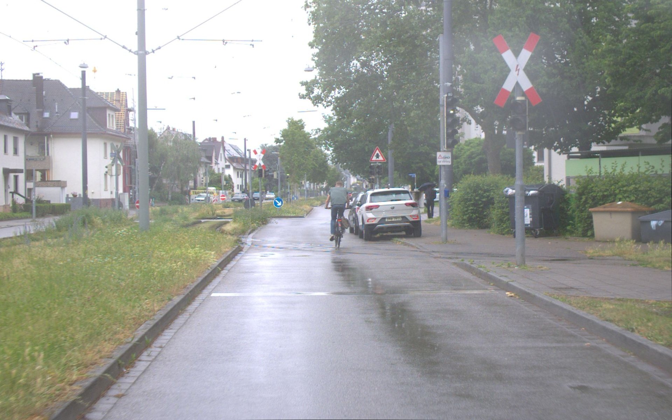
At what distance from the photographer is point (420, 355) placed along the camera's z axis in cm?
1103

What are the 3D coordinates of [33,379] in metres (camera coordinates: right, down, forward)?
(-2.04, 1.17, 8.13)

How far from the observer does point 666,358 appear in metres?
10.3

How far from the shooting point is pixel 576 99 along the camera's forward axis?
1386 inches

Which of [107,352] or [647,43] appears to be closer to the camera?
[107,352]

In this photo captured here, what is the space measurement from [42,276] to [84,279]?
6.64ft

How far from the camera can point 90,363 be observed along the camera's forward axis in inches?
364

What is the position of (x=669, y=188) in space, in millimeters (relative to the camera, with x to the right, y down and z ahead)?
(7995, -404, 28581)

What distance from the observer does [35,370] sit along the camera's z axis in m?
8.17

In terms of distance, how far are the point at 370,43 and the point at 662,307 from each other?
45.4 m

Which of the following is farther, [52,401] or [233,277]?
[233,277]

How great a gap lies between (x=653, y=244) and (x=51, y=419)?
22.6 metres

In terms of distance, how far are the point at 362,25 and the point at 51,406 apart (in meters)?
51.6

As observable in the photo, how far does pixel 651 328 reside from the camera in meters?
11.9

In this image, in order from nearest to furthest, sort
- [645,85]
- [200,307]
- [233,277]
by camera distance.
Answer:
[200,307]
[233,277]
[645,85]

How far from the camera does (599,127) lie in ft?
117

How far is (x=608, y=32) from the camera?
35.1m

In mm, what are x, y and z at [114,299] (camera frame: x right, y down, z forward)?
(-2515, 1064, 13775)

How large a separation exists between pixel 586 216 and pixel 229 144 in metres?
43.5

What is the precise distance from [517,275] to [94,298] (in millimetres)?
8098

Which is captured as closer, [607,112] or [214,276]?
[214,276]

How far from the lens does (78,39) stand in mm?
33175

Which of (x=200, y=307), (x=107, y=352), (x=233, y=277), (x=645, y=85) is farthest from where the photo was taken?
(x=645, y=85)
